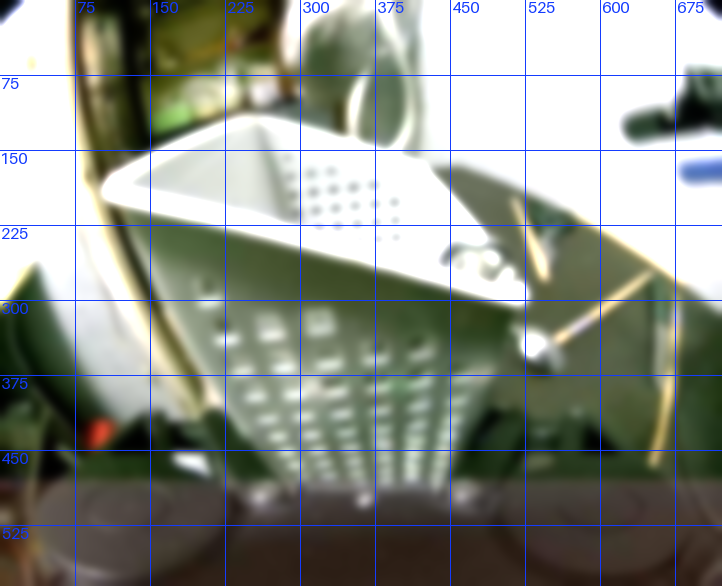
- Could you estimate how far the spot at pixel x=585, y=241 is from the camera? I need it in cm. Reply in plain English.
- The distance between the lens and the spot at pixel x=585, y=241 is 36.9 centimetres.
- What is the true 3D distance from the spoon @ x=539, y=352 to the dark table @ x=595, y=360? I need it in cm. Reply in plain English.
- A straight line from the spoon @ x=539, y=352 to the dark table @ x=595, y=360 would be 5.6 centimetres long.
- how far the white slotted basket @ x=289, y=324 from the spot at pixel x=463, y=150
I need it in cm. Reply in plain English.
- distance from the white slotted basket @ x=289, y=324 to the spot at pixel x=463, y=150 is roughly 70.3 centimetres
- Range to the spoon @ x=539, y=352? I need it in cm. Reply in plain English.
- The camera is separated from the spoon @ x=539, y=352 by 22.3 centimetres.
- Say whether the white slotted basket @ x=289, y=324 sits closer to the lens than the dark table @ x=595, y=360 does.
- yes
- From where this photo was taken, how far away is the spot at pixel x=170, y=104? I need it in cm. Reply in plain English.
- The camera depth at the spot at pixel x=170, y=104 is 144.0 centimetres.
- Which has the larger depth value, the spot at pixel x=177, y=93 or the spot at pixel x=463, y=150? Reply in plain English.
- Of the pair the spot at pixel x=177, y=93 and the spot at pixel x=463, y=150, the one farther out is the spot at pixel x=177, y=93.
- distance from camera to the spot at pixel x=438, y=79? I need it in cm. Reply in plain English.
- The spot at pixel x=438, y=79 lies at roughly 60.7 centimetres from the camera.
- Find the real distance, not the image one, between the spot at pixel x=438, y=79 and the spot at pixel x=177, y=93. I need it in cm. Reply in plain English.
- The segment joining the spot at pixel x=438, y=79 and the spot at pixel x=177, y=93 has a length of 166.2 centimetres.
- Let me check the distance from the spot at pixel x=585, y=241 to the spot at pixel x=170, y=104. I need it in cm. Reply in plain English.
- The distance of the spot at pixel x=585, y=241 from the spot at pixel x=170, y=104 is about 208.7 centimetres.
